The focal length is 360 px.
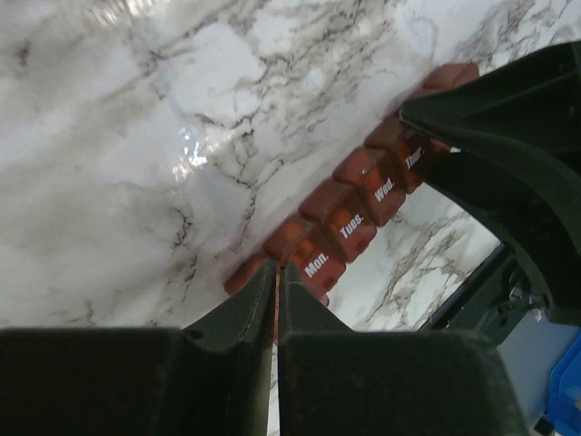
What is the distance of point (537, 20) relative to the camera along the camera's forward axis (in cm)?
28.6

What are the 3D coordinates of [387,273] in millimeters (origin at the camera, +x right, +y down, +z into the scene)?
(72, 41, 265)

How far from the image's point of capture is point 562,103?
15.3 centimetres

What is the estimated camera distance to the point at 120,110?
0.14 meters

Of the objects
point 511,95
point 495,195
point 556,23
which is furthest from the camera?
point 556,23

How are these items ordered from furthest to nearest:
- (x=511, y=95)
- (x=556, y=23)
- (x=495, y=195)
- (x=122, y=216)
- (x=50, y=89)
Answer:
1. (x=556, y=23)
2. (x=495, y=195)
3. (x=511, y=95)
4. (x=122, y=216)
5. (x=50, y=89)

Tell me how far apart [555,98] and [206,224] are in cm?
16.4

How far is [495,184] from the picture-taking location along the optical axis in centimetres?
19.9

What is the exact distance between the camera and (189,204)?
0.16 meters

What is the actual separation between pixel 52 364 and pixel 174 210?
0.13m

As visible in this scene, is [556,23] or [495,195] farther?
[556,23]

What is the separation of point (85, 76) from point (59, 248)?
64 millimetres

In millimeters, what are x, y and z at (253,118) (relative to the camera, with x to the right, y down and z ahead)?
(-17, -46, 168)

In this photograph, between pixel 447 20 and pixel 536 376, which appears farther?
pixel 536 376

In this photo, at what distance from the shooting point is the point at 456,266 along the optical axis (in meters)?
0.33

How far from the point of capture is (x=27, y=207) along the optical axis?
127 mm

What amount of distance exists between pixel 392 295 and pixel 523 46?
0.23 m

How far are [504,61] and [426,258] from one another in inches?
6.46

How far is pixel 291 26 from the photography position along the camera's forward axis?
0.17 metres

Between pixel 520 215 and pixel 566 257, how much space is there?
29mm

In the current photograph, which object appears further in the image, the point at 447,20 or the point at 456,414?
the point at 447,20

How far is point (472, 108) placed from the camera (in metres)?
0.18

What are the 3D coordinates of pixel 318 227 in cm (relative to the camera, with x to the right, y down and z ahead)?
(1.4, 0.5, 17.8)
